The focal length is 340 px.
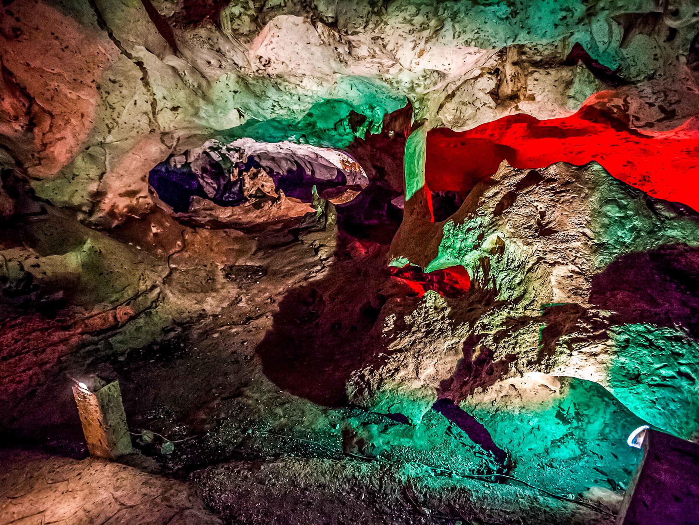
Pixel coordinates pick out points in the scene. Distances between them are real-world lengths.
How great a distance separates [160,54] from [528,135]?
15.0 feet

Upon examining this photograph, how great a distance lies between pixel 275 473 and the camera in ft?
8.73

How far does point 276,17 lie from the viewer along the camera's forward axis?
314cm

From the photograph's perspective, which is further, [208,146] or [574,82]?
[208,146]

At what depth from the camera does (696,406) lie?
1.97 metres

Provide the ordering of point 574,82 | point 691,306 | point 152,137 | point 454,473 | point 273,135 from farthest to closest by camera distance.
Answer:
point 273,135, point 152,137, point 574,82, point 454,473, point 691,306

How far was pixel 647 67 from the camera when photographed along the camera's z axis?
3.17 metres

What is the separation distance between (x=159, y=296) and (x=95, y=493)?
295 centimetres

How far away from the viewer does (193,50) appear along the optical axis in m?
3.51

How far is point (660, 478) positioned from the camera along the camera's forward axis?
6.01 feet

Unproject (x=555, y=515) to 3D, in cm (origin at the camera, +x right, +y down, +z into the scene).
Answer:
(141, 173, 234)

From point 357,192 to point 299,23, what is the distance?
6.08 metres

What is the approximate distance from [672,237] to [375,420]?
2720 mm

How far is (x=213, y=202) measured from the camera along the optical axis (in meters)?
7.63

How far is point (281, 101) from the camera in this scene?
4267mm

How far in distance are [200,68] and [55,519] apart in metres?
4.12

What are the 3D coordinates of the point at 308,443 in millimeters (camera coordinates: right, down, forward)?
(-364, 1584, 3006)

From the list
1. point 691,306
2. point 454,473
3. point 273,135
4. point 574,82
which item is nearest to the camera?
point 691,306

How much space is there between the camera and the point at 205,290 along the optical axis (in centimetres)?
534

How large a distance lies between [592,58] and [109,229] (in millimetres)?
6161

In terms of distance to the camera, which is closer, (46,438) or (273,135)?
(46,438)

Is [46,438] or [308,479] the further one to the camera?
[46,438]

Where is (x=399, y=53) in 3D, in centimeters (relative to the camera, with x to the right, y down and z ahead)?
(47, -196, 322)
